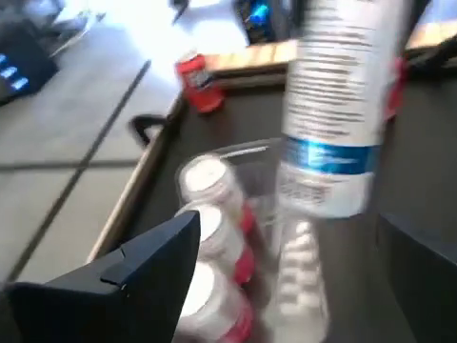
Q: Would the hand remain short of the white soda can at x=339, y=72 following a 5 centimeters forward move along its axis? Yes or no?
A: yes
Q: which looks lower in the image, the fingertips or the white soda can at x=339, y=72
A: In the image, the fingertips appear lower than the white soda can at x=339, y=72.
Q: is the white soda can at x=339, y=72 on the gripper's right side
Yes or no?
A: yes
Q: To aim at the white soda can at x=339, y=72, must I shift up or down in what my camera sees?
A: Up, in its own frame.
